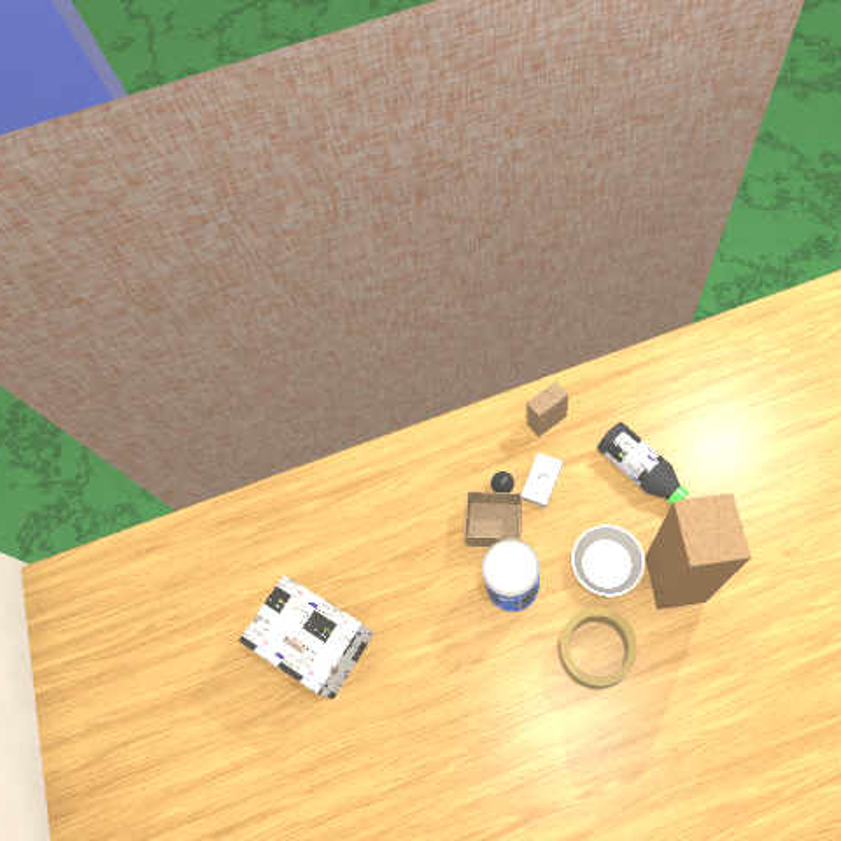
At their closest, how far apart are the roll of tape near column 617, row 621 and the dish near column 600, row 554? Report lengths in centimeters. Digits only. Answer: 2.0
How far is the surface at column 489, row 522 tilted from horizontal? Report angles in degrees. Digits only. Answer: 0
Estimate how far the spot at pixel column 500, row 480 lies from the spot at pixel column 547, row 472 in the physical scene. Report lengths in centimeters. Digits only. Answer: 7.4
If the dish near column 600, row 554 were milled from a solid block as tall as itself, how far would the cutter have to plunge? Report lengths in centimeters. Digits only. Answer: 2.0
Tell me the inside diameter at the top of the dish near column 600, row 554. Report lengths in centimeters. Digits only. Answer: 9.3
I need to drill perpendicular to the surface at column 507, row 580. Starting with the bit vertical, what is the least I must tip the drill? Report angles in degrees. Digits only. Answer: 1
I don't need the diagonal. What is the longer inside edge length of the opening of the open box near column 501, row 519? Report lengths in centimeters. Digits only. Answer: 7.3
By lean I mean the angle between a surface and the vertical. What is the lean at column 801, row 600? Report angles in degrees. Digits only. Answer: 90
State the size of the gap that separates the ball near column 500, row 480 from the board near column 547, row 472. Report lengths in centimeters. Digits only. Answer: 1.4
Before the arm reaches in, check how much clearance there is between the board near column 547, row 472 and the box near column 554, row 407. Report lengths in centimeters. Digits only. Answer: 2.9
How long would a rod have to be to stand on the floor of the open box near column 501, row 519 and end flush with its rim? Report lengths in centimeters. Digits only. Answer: 4.6
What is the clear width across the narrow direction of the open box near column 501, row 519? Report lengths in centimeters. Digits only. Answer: 6.3
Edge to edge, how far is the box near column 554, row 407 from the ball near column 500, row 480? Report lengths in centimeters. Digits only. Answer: 7.8
